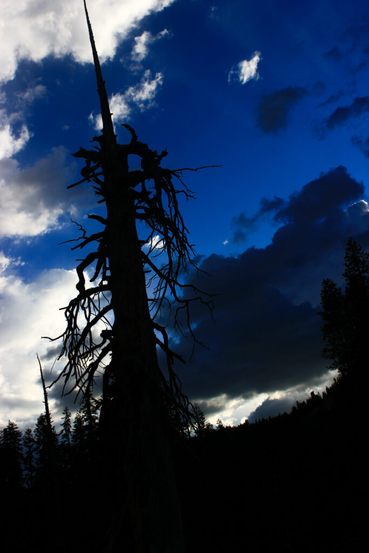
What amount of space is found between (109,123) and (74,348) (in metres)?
3.31

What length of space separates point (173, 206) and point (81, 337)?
213 centimetres

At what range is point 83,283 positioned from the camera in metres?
4.27

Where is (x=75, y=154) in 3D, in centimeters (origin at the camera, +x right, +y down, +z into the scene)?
(-159, -178, 478)

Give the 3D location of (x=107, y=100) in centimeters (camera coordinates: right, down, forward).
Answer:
(-120, -273, 508)

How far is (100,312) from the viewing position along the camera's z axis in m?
3.82

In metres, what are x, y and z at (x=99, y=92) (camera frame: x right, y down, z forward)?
(-1.32, -2.88, 5.11)

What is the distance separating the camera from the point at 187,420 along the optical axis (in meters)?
3.83

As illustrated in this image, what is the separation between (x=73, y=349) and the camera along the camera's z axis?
160 inches

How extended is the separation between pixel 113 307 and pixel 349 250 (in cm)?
3275

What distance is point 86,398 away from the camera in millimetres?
3980

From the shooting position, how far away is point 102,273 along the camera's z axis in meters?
4.60

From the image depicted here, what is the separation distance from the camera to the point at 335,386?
70.5 feet

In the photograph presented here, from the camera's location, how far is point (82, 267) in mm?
4238

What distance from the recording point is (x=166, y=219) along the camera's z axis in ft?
14.0
